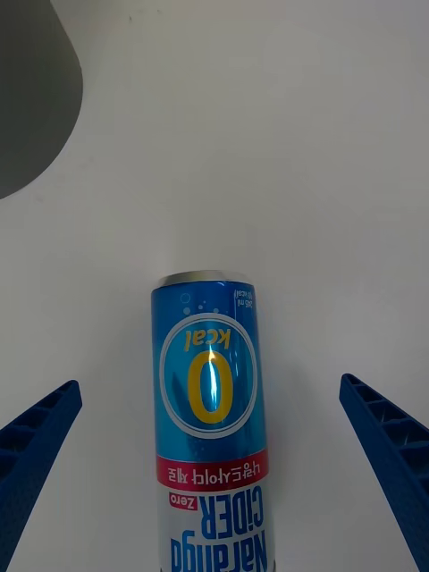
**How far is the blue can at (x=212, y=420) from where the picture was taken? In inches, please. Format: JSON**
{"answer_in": 6}

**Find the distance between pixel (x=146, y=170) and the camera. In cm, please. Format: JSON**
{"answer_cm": 23}

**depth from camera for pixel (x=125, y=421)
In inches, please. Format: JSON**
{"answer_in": 8}

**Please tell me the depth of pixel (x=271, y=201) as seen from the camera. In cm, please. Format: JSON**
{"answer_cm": 21}

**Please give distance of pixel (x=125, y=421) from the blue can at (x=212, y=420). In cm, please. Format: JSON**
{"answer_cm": 8}

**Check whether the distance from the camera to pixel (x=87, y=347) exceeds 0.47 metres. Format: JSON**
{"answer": false}

